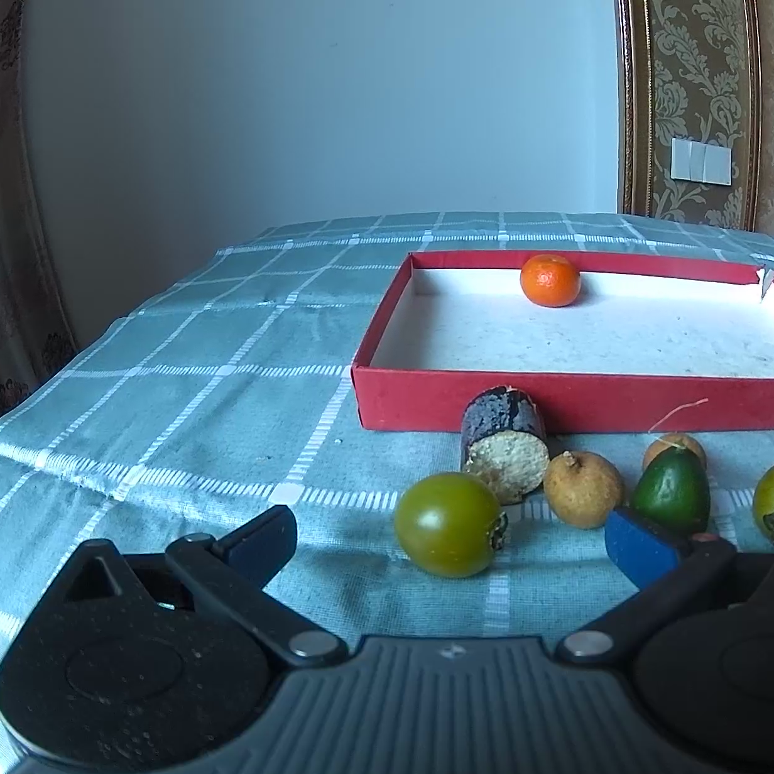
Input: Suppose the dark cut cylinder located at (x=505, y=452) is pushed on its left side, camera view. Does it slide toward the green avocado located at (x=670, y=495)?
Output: Yes
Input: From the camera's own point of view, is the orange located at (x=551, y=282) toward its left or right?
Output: Right
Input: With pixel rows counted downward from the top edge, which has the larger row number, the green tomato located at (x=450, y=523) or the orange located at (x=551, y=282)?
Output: The green tomato
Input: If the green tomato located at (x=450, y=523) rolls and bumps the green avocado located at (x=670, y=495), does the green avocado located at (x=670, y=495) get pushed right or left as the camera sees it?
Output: Right
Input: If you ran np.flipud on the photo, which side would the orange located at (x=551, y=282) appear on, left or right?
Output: Right
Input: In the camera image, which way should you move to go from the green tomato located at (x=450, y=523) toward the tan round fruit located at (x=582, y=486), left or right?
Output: Right
